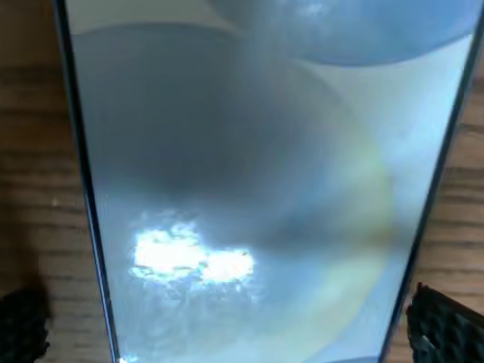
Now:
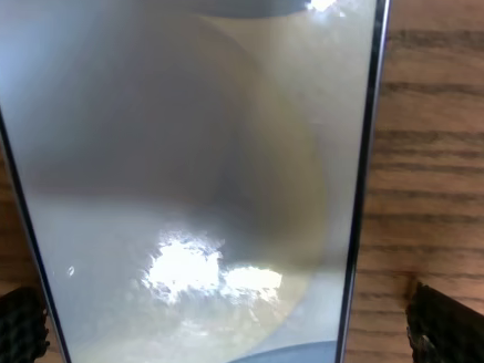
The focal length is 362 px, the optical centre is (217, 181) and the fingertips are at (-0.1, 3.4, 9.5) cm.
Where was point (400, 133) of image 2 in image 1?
[455, 169]
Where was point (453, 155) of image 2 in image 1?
out of view
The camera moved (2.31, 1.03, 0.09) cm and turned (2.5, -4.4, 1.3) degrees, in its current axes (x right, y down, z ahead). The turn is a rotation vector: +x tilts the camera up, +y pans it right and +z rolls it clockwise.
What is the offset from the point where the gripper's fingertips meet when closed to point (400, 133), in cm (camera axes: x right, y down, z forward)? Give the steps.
Match in image 1: (455, 169)
Lens distortion: small
With the camera's turn undone = (455, 169) rotated by (-2.5, 4.4, -1.3) degrees = (497, 179)
Disparity in x = 497 - 400 = 97 px
Pixels from centre = 497 - 217 = 280 px
Depth = (focal length * move right - pixels from centre * move ahead) / disparity = (362 * 2.31 - 280 * 0.09) / 97 = (836.22 - 25.2) / 97 = 811.02 / 97 = 8.4 cm
Right of the camera = (x - centre x) * depth / focal length = (400 - 217) * 8.4 / 362 = 4.2 cm
Down from the camera = (y - centre y) * depth / focal length = (133 - 181) * 8.4 / 362 = -1.1 cm
Offset = (right, down, depth) - fingertips = (4.2, -1.1, 8.4) - (-0.1, 3.4, 9.5) = (4.3, -4.5, -1.1) cm
Between the fingers? no
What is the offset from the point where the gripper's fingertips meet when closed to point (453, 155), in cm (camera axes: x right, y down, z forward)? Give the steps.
Match in image 1: out of view, so can't triangulate
Depth ≈ 8.3 cm
Right of the camera = (x - centre x) * depth / focal length = (453 - 217) * 8.3 / 362 = 5.4 cm
Down from the camera = (y - centre y) * depth / focal length = (155 - 181) * 8.3 / 362 = -0.6 cm
Offset = (right, down, depth) - fingertips = (5.4, -0.6, 8.3) - (-0.1, 3.4, 9.5) = (5.5, -4.0, -1.2) cm
Between the fingers? no
